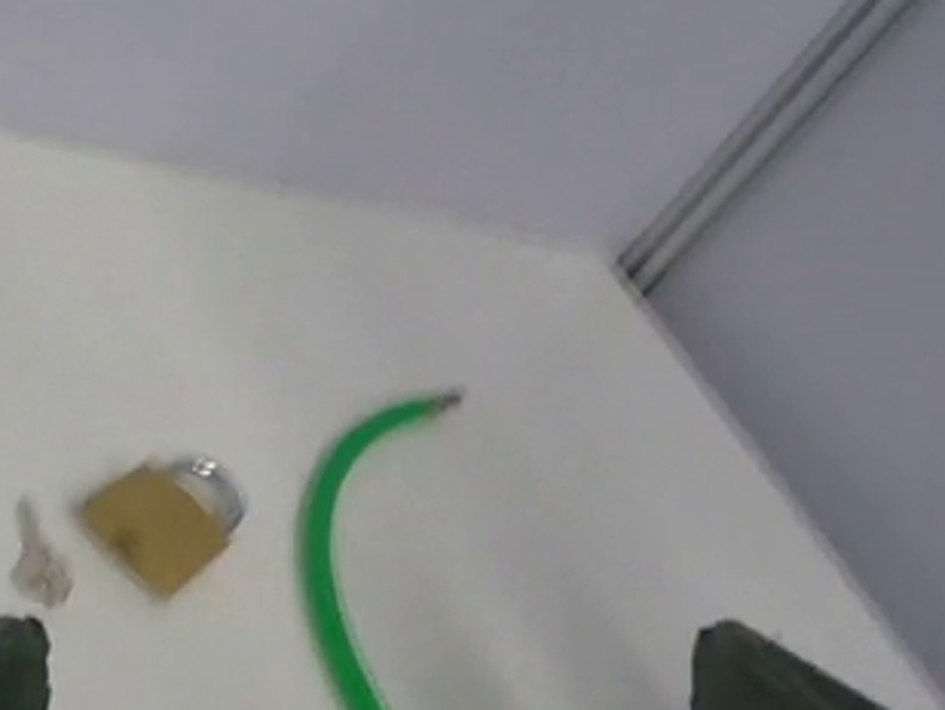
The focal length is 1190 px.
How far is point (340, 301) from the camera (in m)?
0.669
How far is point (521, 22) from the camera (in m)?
0.697
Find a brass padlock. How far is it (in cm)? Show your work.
Pixel: (163, 518)
Opposite edges: (132, 471), (210, 562)
Size in pixels = √((210 − 132)² + (562 − 471)²) = 120 px
Physical size ≈ 4.7 cm
Depth = focal length × physical size ÷ size in pixels = 1190 × 4.7 ÷ 120 = 46.6 cm
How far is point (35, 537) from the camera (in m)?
0.433
